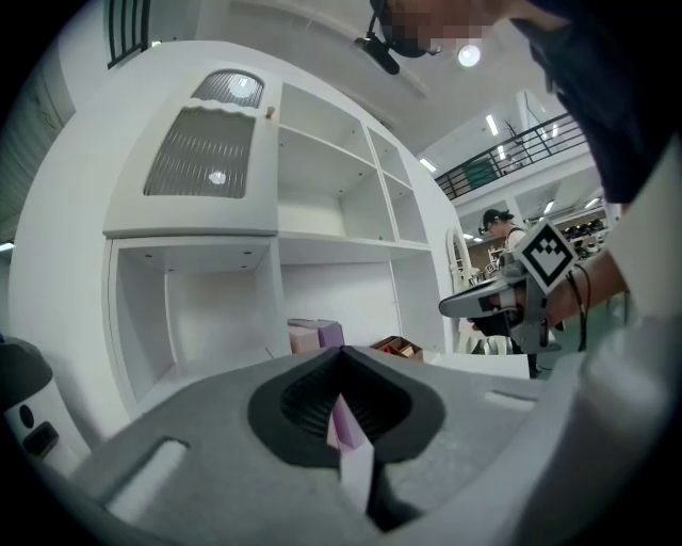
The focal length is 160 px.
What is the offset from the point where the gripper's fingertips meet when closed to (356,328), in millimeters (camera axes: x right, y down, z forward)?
(61, 210, 570)

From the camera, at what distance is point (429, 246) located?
693mm

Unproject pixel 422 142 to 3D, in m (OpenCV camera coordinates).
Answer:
(2.397, -3.720, 3.688)

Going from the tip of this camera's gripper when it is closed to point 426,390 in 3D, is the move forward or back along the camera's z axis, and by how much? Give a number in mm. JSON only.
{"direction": "back", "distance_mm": 56}

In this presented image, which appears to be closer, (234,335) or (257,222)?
(257,222)

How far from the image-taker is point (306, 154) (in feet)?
1.438

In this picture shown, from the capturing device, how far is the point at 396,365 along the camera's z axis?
3.07 inches

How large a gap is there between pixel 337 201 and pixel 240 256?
21.76 inches

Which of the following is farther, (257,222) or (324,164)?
(324,164)

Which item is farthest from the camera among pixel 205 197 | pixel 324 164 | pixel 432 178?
pixel 432 178

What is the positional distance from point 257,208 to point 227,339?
0.371m

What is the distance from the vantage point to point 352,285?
0.715 metres

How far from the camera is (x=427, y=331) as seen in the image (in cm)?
71.9

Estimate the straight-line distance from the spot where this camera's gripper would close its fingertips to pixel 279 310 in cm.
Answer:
18.0

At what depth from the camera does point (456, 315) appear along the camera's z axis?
0.185 meters

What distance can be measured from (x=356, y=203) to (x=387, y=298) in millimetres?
505

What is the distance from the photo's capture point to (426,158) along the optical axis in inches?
156.87

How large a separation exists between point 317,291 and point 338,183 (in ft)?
1.473

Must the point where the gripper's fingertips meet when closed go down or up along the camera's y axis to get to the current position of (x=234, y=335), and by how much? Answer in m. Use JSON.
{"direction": "down", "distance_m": 0.135}

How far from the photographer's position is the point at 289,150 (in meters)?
0.412

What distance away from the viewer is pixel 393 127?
380.2cm

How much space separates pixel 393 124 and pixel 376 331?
5724 mm

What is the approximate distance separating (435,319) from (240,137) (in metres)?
0.951

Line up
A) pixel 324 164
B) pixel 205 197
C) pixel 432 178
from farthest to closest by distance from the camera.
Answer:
pixel 432 178 > pixel 324 164 > pixel 205 197

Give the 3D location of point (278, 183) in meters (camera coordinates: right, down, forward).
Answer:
(-0.238, -0.327, 0.553)

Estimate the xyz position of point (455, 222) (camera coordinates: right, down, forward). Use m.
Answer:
(1.645, -0.672, 1.974)

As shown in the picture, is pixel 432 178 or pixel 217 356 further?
pixel 432 178
